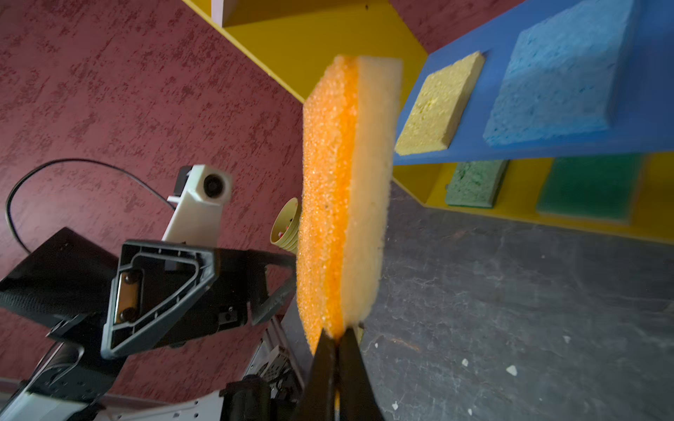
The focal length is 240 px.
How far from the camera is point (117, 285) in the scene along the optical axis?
14.9 centimetres

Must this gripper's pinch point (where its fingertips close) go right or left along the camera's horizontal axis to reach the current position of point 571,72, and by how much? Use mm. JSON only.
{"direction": "right", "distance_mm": 181}

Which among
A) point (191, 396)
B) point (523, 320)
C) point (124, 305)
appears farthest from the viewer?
point (191, 396)

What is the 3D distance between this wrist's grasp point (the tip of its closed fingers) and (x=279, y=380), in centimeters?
54.3

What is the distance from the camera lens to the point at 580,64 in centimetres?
17.6

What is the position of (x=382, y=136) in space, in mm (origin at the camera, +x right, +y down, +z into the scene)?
(15, -19, 72)

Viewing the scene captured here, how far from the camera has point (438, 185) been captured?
0.427m

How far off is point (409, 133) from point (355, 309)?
0.907 ft

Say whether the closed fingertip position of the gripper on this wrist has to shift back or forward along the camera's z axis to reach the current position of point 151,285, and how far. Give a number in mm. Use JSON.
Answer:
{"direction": "forward", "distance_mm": 61}

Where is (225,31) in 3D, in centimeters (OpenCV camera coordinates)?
(-12.2, -18.4, 26.8)

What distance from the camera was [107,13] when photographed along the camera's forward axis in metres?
0.500

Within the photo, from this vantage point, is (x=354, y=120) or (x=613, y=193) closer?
(x=354, y=120)

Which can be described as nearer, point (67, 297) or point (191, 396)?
point (67, 297)

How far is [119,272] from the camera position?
15.0cm

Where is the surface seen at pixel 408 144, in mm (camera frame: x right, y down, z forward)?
(96, -72, 302)

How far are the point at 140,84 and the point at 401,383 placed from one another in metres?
0.748

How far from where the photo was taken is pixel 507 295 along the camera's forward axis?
28.1 cm

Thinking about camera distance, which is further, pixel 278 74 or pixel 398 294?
pixel 398 294

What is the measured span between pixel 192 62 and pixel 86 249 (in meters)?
0.530

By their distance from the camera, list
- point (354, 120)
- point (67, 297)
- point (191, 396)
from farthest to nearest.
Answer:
1. point (191, 396)
2. point (67, 297)
3. point (354, 120)

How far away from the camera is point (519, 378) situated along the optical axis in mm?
240

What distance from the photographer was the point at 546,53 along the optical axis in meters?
0.204

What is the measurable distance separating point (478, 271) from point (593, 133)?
8.06 inches

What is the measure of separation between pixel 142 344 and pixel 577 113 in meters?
0.313

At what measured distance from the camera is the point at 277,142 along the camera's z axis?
680mm

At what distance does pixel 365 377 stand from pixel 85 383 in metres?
0.300

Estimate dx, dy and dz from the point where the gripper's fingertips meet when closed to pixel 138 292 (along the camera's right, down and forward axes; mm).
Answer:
(-125, 3, 59)
